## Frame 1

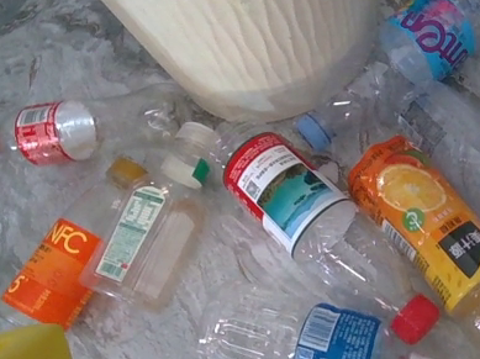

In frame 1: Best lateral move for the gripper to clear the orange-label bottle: left.
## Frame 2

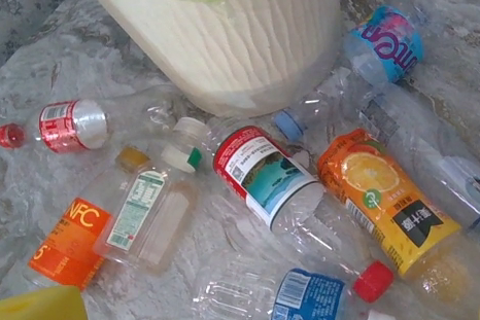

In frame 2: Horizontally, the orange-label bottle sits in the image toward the right.
